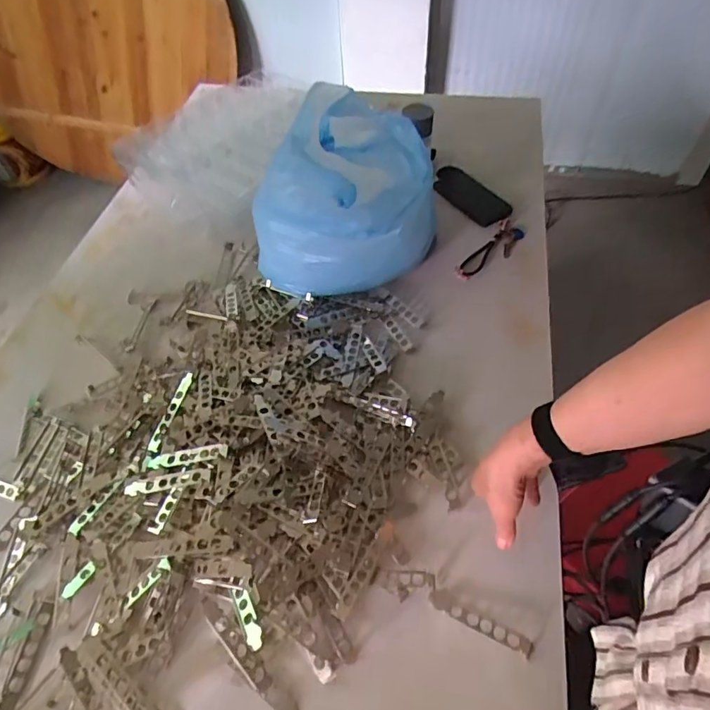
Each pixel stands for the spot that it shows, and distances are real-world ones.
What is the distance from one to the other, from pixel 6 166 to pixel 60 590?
2.132 meters

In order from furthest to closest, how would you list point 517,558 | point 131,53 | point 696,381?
point 131,53
point 517,558
point 696,381

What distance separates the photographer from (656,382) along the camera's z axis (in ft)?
1.304

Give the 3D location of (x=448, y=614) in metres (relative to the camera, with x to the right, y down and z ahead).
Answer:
(0.106, 0.294, 0.575)

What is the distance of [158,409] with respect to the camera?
679 mm

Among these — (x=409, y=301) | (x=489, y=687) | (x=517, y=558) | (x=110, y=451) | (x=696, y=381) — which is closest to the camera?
(x=696, y=381)

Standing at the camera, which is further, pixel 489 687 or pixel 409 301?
pixel 409 301

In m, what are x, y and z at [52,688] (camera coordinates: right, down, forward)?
(-0.330, 0.363, 0.551)

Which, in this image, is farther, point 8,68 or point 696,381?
point 8,68

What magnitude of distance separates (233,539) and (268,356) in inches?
10.60

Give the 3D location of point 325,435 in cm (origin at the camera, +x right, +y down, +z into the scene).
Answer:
(-4.0, 10.8, 68.2)

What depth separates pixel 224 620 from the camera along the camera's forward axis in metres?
0.565

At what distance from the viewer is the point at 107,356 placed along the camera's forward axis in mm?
810

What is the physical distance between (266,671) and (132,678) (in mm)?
142

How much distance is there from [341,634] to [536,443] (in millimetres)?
303

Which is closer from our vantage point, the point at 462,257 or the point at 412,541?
the point at 412,541

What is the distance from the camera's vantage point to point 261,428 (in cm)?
67.5

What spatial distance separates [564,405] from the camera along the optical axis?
0.460 metres

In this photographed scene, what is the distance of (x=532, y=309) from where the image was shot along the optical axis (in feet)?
2.855

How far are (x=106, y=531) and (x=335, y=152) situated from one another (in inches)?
24.25

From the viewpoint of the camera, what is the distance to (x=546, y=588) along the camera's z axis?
23.11 inches

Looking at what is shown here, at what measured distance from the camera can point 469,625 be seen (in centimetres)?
56.6

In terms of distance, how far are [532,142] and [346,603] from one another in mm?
1022
